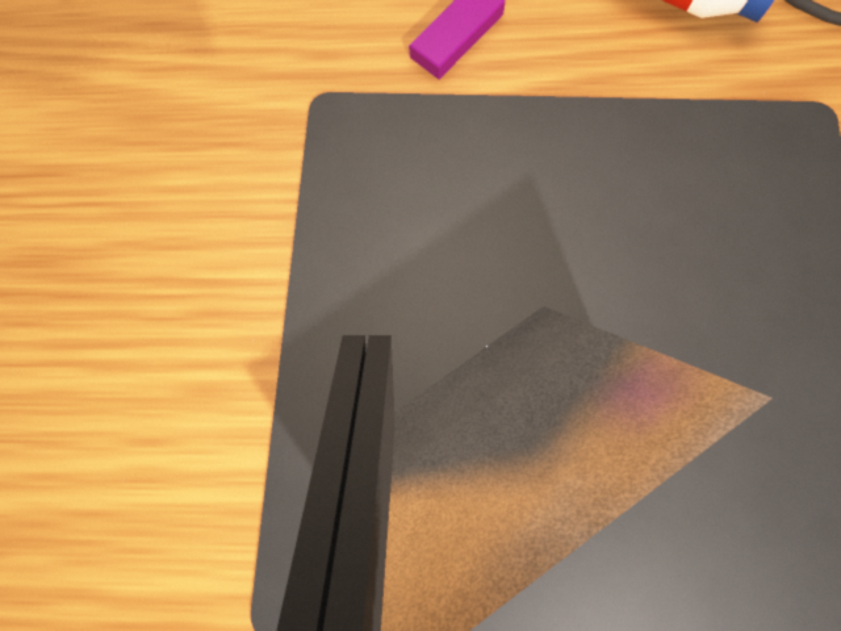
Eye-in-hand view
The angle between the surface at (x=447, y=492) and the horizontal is 60°.
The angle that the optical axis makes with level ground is 77°.
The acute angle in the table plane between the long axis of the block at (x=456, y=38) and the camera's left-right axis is 48°.
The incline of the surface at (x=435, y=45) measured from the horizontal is 0°.
